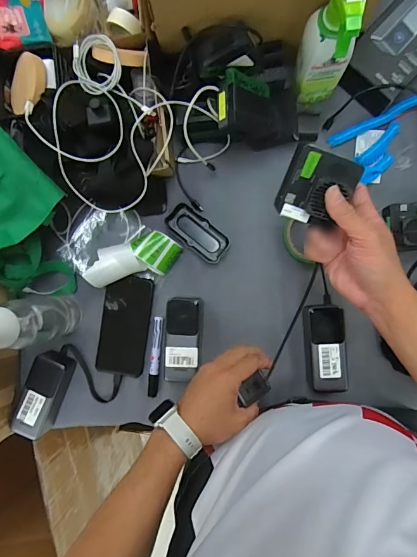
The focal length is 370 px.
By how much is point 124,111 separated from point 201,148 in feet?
0.431

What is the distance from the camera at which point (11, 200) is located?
0.522m

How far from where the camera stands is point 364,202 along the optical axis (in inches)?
16.32

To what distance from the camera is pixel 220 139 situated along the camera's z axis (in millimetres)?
590

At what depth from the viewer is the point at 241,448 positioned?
1.257 feet

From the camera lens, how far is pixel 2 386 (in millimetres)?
584

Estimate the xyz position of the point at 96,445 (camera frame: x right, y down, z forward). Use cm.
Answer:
(-30.2, 44.7, 100.1)

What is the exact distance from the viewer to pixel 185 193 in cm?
62.4

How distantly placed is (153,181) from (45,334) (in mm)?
300

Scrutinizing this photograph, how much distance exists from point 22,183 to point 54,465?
61.1 centimetres

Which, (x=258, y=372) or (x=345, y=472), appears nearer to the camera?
(x=345, y=472)

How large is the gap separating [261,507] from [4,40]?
0.670m

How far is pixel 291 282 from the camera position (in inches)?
23.87

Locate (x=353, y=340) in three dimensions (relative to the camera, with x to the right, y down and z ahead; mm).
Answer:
(240, 103, 620)

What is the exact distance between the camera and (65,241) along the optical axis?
631mm

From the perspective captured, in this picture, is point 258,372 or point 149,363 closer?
point 258,372

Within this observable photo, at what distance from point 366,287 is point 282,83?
350 mm

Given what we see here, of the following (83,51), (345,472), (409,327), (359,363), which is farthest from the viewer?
(359,363)

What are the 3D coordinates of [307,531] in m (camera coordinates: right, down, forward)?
(0.064, 0.164, 0.241)

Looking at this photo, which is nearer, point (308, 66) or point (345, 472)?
point (345, 472)

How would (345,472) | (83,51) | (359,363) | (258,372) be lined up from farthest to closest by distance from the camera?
(359,363) > (83,51) > (258,372) > (345,472)

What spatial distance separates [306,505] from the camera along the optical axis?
0.262m

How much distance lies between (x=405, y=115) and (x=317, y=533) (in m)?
0.595
